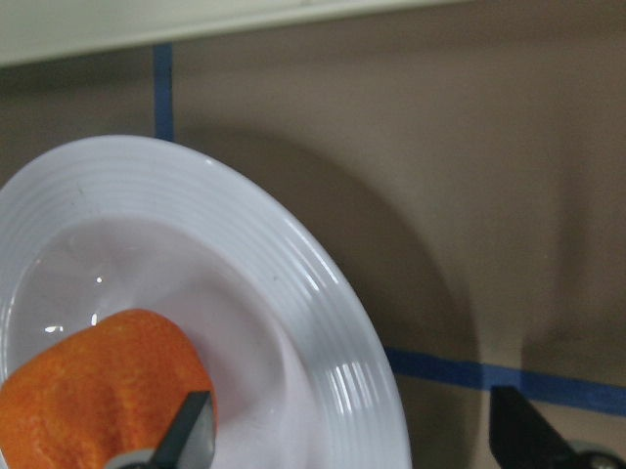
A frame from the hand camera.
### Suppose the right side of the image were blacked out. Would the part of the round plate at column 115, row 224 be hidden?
No.

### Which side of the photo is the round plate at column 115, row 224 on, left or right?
Left.

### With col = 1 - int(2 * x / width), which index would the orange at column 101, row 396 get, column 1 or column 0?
Column 1.

